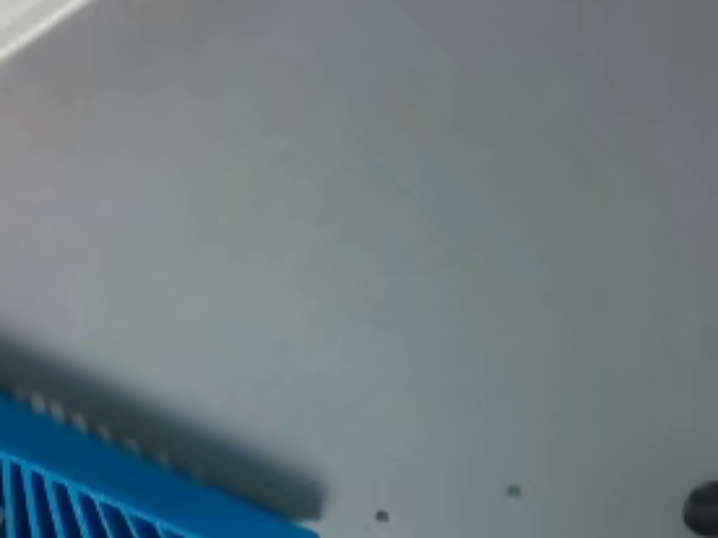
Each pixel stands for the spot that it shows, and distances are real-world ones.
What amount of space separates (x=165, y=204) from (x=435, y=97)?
0.231 feet

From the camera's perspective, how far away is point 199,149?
0.384 metres

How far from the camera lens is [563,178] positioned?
38.7 centimetres

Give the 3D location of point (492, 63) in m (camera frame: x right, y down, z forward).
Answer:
(0.031, -0.048, 0.377)

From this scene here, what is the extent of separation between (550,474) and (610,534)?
0.025 metres

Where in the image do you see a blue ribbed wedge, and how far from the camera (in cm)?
(113, 508), 38.9 cm

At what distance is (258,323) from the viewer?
400 mm

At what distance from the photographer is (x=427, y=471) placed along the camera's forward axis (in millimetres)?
416

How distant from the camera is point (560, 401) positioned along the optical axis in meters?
0.408

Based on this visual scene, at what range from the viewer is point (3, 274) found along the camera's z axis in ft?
1.296

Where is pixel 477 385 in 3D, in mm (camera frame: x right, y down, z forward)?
(31, 30, 407)

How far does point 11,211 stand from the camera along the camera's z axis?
0.389 metres

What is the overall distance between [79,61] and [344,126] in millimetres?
63

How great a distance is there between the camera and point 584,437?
41.3 centimetres

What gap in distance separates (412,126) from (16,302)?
0.108 m
